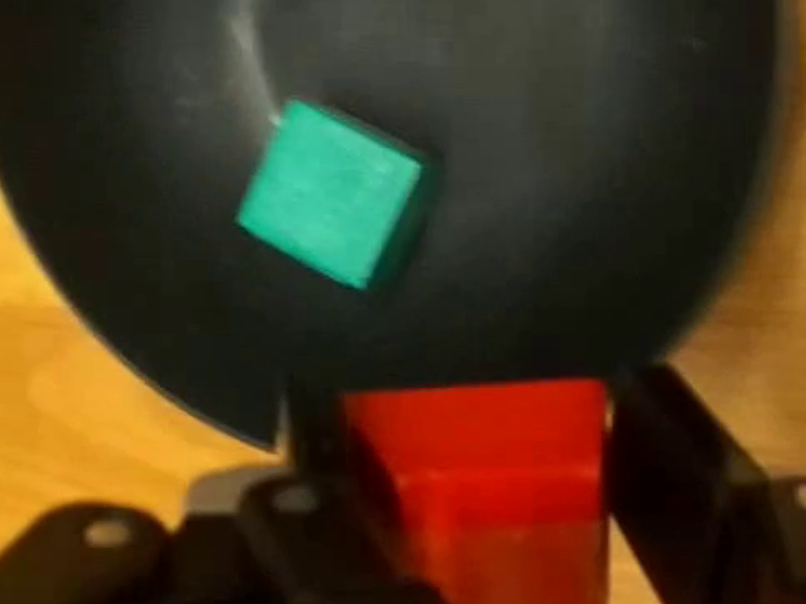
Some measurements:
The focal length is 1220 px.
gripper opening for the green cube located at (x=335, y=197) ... 4.0 cm
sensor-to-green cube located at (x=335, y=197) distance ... 28.4 cm
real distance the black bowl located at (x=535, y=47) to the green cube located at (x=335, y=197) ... 5.6 cm
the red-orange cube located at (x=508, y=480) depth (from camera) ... 14.5 cm
